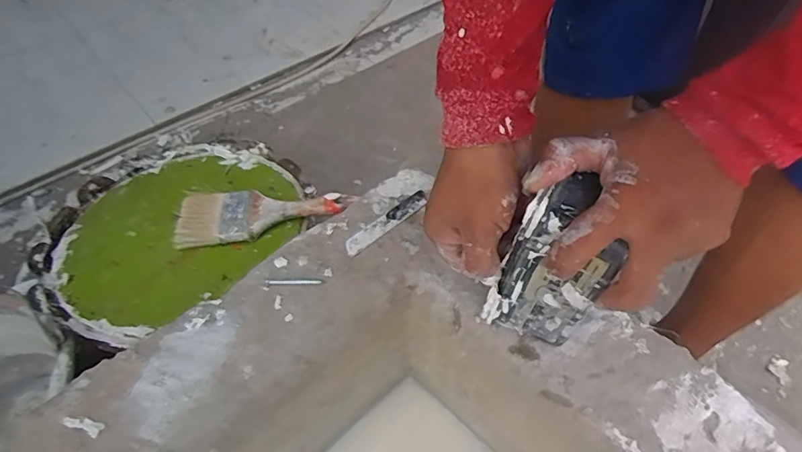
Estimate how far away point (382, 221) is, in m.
0.466
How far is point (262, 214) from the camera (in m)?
0.567
